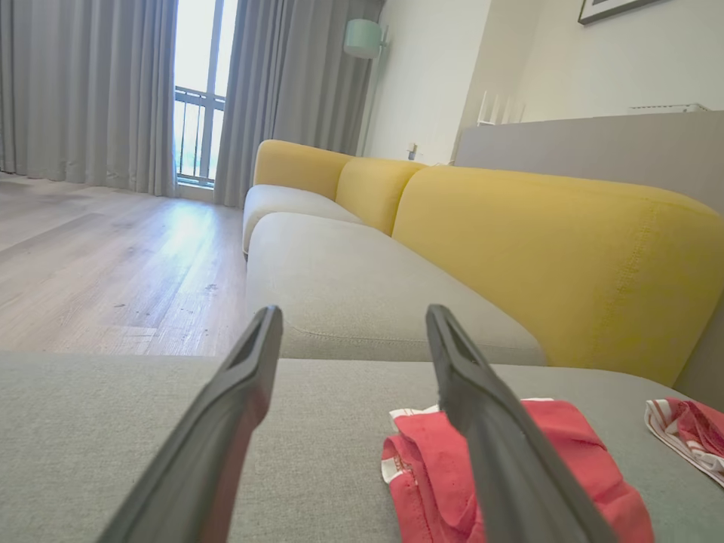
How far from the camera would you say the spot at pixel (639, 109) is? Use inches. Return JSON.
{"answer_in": 50.6}
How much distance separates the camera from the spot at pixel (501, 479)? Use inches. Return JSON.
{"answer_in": 2.4}
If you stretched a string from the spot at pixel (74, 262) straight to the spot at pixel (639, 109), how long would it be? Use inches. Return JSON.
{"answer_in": 86.7}
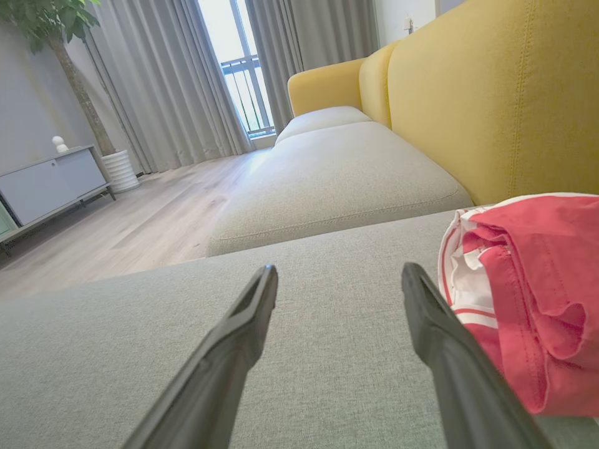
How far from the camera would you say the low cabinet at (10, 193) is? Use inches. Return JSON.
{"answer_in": 80.7}
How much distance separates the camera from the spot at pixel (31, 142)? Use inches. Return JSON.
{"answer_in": 104.0}
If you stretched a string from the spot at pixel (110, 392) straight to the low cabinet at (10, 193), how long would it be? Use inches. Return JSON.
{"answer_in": 96.5}
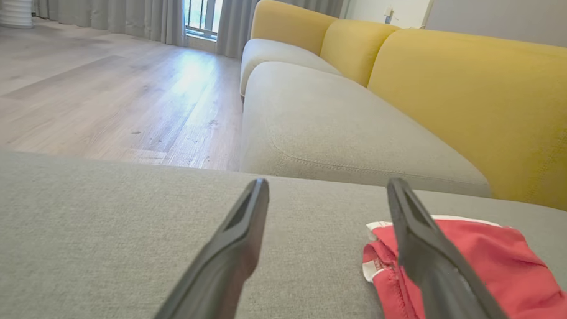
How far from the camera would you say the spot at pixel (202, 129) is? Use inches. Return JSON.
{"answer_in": 57.3}
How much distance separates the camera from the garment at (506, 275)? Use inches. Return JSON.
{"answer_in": 8.7}
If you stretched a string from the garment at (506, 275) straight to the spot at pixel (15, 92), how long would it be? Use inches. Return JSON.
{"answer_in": 72.1}
